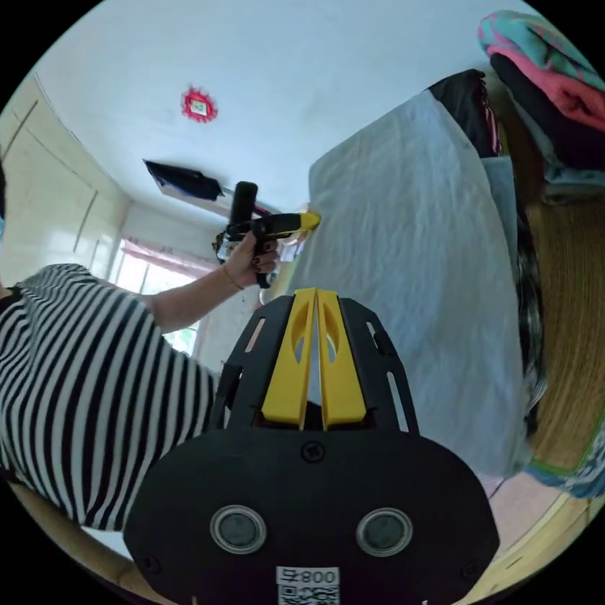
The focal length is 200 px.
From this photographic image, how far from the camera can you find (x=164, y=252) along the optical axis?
3923 mm

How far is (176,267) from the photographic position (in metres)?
4.090

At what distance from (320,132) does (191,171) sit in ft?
5.494

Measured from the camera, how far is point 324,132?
1.038 meters

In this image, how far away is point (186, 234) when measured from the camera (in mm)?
4049

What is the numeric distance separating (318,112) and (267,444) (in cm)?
143.7

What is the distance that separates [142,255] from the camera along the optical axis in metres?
3.748

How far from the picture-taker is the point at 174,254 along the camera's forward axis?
4.022m

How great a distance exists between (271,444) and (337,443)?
1.8cm

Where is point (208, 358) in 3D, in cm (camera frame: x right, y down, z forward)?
(-238.1, 142.0, 477.7)

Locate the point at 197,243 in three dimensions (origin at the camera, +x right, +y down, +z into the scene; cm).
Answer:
(-238.6, -131.1, 418.2)

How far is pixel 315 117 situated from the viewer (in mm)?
928

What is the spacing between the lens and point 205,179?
196.6cm

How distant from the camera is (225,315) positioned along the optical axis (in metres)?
4.820

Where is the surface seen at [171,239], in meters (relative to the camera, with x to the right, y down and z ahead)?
(-2.980, -1.392, 3.943)

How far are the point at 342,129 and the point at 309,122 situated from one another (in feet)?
0.700

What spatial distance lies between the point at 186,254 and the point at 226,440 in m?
4.962
